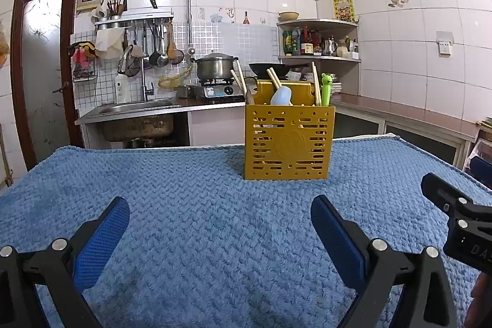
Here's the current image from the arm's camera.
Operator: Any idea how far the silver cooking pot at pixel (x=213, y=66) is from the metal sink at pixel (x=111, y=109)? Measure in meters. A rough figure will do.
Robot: 0.71 m
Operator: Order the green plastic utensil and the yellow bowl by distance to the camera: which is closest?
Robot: the green plastic utensil
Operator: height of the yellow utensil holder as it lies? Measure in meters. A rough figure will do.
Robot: 0.14 m
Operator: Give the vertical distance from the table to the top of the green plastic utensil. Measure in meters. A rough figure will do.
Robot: 0.17 m
